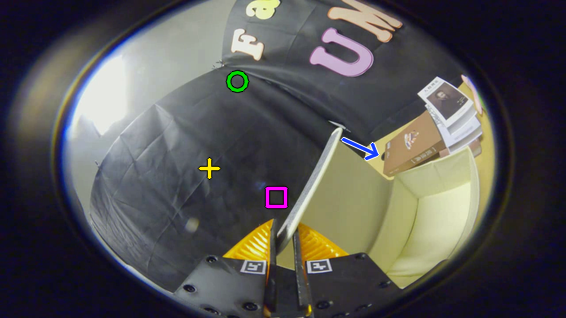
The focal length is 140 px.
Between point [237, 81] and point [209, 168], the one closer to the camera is point [209, 168].
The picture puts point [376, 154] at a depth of sixty-seven centimetres.
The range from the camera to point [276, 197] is sixty-three centimetres.
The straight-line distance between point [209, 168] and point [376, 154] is eighty-four centimetres.
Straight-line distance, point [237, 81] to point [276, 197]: ninety-seven centimetres.
